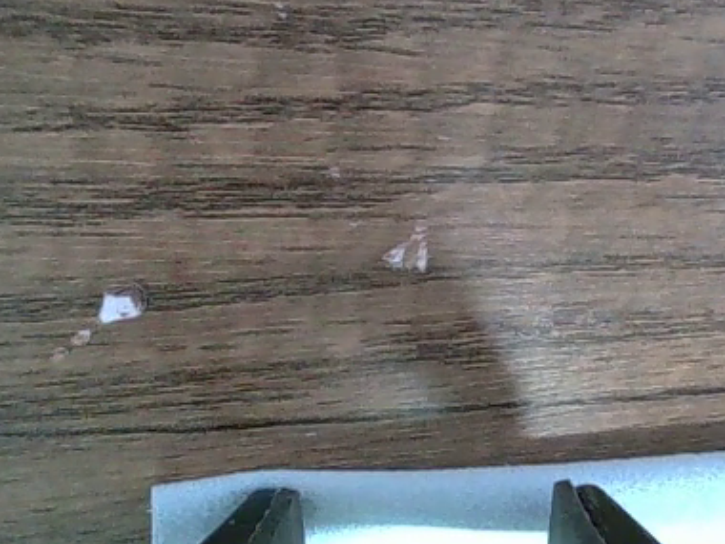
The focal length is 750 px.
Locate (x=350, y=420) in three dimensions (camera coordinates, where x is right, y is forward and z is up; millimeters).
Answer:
(-1, 96, -19)

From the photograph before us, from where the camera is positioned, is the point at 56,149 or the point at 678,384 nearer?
the point at 56,149

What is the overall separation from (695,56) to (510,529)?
0.068 meters

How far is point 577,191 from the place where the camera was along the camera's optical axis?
0.091 meters

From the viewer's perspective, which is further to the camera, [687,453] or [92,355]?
[687,453]

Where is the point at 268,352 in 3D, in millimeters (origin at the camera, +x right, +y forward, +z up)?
(-11, 91, -10)

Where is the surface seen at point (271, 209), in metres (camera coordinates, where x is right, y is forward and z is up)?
(-0.010, 0.085, 0.007)

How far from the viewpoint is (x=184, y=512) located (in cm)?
9.5

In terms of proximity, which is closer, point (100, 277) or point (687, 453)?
point (100, 277)

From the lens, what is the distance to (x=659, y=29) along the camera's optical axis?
8.6 centimetres

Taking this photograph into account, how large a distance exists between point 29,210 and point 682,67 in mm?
76

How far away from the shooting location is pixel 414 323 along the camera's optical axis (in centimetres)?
9.3

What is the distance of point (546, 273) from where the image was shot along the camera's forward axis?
0.094m

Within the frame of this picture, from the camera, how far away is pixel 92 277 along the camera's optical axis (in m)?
0.084

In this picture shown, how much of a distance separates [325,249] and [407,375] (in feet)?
0.066

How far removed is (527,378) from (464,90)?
0.039 m

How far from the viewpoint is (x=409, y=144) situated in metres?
0.085

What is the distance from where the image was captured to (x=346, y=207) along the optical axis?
86mm

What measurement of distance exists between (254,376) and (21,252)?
0.029m

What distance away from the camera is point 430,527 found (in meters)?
0.101
